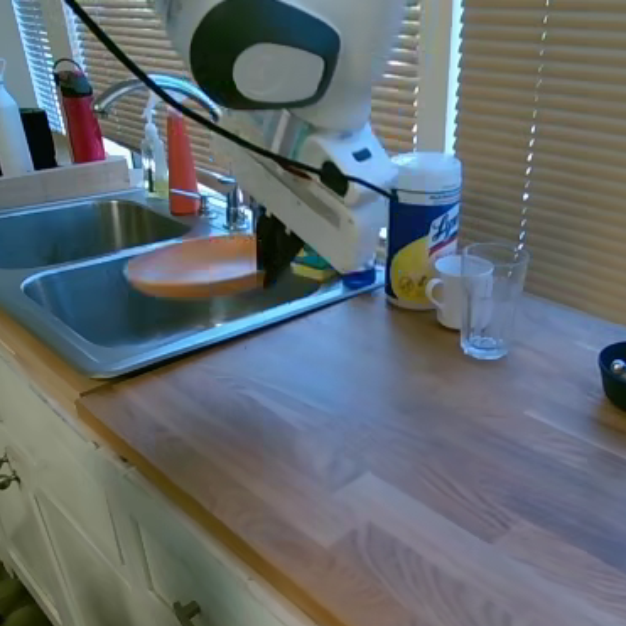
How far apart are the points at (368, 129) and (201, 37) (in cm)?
16.8
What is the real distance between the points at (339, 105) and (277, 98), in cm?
6.6
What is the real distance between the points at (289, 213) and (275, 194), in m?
0.022
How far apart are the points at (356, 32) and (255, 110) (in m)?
0.093
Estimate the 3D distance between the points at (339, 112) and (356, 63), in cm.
4.3
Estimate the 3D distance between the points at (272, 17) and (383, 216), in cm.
19.4
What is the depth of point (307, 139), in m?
0.552
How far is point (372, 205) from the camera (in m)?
0.572
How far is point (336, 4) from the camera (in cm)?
46.8
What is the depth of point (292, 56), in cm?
46.4
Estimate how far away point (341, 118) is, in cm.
54.2
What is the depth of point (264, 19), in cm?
44.1
